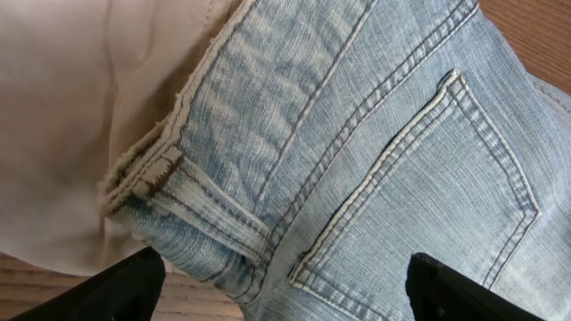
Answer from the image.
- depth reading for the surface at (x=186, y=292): 16cm.
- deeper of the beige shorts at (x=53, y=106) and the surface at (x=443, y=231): The surface at (x=443, y=231).
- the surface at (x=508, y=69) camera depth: 15cm.
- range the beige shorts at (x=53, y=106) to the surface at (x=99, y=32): 3cm.
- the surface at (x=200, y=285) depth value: 16cm.
